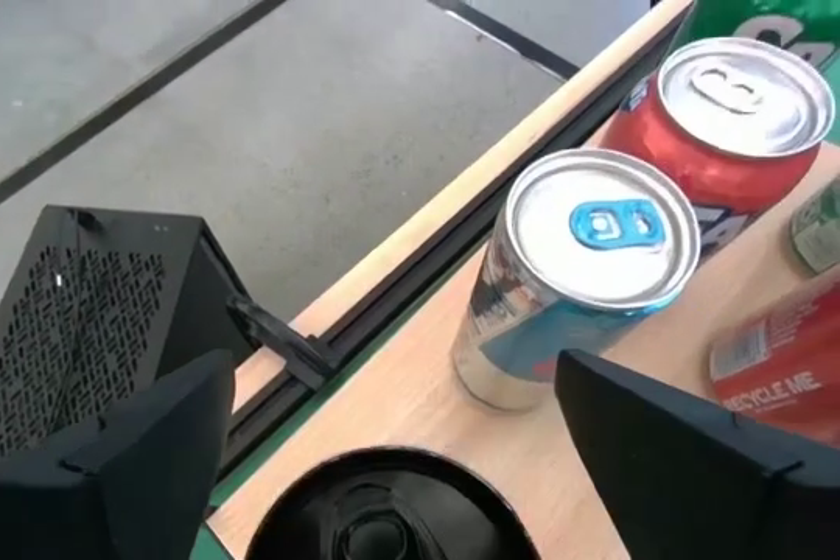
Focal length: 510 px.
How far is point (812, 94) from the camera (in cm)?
17.1
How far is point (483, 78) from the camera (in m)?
1.544
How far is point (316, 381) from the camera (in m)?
0.279
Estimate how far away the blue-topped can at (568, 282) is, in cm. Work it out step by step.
Real size ~ 5.4 cm
Endpoints: (507, 202), (614, 342)
Apparent size = sqrt((614 - 507)**2 + (342 - 202)**2) = 176 px
Distance = focal length * real size / apparent size = 510 * 5.4 / 176 = 15.6 cm
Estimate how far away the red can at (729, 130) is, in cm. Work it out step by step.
Real size ~ 6.2 cm
Endpoints: (666, 61), (786, 192)
Apparent size = sqrt((786 - 666)**2 + (192 - 61)**2) = 178 px
Distance = focal length * real size / apparent size = 510 * 6.2 / 178 = 17.8 cm
